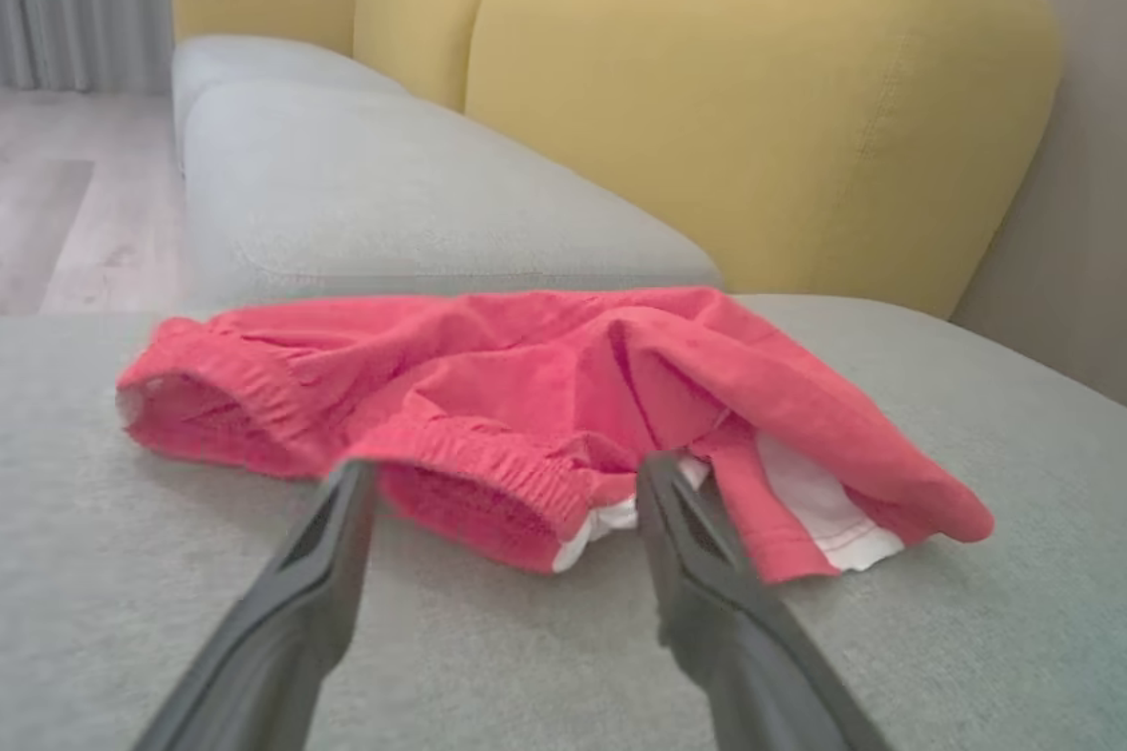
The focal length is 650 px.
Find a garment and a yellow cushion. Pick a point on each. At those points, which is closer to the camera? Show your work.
Garment: pixel (508, 394), depth ≈ 25.0 cm
Yellow cushion: pixel (794, 91), depth ≈ 70.2 cm
Depths: 25.0 < 70.2
Closer to the camera: garment
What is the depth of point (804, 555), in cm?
22.6
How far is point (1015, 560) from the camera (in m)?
0.270
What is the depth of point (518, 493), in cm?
18.7
